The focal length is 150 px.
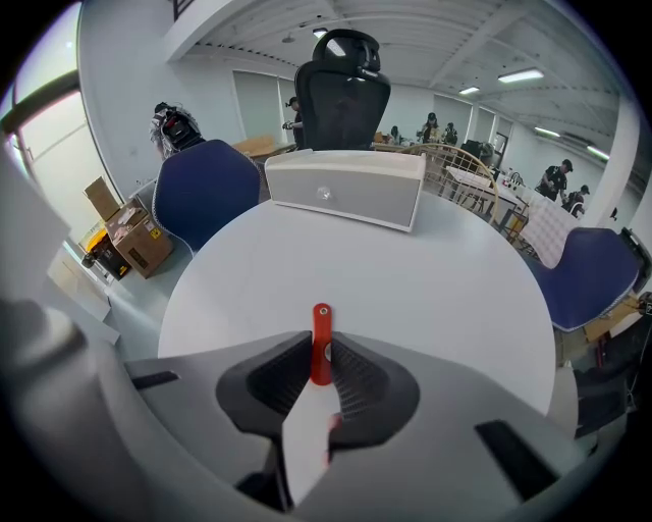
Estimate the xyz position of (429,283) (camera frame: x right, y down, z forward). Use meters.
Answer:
(0.103, 0.025, 0.132)

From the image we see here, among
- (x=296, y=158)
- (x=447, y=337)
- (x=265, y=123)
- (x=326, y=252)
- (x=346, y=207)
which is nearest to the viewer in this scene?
(x=447, y=337)

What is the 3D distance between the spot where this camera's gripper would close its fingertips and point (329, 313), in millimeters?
20

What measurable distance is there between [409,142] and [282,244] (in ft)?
20.153

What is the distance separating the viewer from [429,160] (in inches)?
100.28

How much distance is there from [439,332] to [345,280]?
9.4 cm

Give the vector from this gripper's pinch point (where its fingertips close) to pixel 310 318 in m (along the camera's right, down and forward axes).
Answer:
(-0.005, -0.003, 0.017)

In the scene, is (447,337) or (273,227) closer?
(447,337)

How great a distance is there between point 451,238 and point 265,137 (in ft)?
13.934

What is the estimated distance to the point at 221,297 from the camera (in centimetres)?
14.6

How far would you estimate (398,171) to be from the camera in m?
0.142

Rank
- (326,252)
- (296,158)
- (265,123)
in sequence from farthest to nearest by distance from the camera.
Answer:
(265,123) → (296,158) → (326,252)

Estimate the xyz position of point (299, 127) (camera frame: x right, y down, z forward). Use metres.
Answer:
(-0.403, -2.096, 2.014)

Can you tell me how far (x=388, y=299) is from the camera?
128 millimetres

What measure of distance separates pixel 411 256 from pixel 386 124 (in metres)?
5.988

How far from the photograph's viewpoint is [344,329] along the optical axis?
0.374ft

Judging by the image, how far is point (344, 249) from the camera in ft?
0.578

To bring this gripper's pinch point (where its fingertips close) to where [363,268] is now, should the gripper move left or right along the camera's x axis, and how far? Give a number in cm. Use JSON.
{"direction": "right", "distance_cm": 4.7}

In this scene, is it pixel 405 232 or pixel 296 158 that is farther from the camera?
pixel 296 158

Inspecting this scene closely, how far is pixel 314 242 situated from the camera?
0.190 m

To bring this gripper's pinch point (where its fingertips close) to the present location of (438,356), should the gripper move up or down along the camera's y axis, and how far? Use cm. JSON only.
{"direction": "down", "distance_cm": 2.1}

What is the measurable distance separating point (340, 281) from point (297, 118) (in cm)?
310.3

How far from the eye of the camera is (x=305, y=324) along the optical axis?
122 millimetres

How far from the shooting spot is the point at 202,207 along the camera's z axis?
510 millimetres

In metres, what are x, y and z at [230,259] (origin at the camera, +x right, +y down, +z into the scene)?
(-0.123, 0.001, 0.184)

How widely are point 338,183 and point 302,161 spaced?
9.0 centimetres

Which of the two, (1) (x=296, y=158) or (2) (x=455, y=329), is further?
(1) (x=296, y=158)
